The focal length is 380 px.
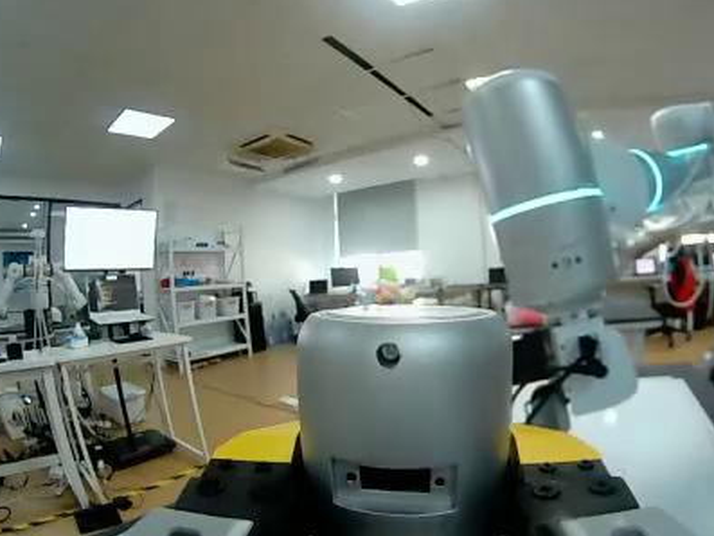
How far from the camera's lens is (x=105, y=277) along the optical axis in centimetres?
191.0

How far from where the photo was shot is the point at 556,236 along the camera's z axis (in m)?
0.24

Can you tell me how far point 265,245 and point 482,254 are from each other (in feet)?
10.23

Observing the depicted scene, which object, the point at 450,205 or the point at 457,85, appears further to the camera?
the point at 450,205

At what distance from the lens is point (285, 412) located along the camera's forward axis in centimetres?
277.0

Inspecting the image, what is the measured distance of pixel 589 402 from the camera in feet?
0.77

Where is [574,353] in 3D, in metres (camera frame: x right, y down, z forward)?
(0.156, 0.064, 0.239)

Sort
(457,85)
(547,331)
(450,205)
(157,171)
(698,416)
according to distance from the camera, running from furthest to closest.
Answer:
(450,205)
(157,171)
(457,85)
(698,416)
(547,331)

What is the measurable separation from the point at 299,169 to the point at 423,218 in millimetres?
1880

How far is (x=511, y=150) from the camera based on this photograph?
256mm

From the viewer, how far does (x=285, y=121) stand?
3.70m

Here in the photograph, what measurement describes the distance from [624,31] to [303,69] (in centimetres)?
249.5

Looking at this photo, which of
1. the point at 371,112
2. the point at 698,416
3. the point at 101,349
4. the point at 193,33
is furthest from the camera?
the point at 371,112

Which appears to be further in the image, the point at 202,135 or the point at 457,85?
the point at 202,135

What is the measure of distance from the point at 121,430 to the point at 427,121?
4.06 metres

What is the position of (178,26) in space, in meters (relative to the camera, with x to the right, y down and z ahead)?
(-1.239, -1.554, 1.939)

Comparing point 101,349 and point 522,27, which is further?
point 522,27

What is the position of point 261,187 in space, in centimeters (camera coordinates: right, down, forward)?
(-145.7, -118.8, 554.7)

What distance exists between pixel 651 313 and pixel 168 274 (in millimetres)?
4810

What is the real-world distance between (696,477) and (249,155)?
495.2 cm

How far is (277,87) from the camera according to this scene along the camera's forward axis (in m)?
2.97

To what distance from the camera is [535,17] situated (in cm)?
193.5

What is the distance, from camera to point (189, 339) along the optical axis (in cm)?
185.9
